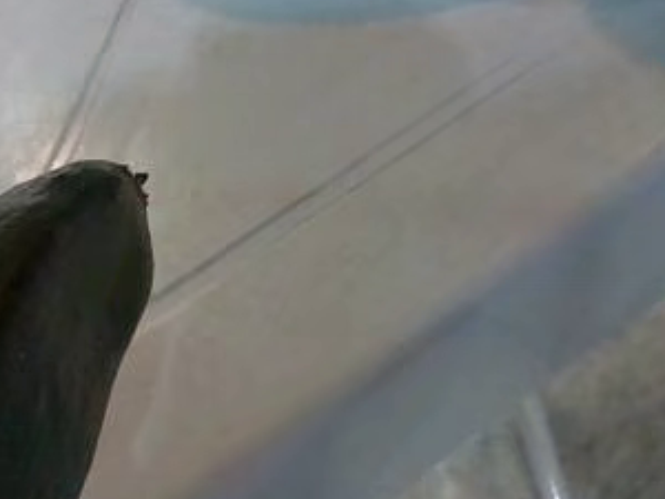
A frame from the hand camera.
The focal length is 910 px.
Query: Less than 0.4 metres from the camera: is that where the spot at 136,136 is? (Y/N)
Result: Y.
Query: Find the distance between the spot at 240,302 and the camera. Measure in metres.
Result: ~0.152 metres.
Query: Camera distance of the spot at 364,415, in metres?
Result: ~0.143 metres.
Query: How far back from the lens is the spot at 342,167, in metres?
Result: ~0.162 metres.
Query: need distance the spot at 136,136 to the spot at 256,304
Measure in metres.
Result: ~0.053 metres.
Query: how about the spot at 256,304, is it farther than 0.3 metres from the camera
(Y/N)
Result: N.
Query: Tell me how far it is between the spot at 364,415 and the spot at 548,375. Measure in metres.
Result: ~0.038 metres.
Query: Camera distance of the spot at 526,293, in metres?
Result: ~0.145 metres.
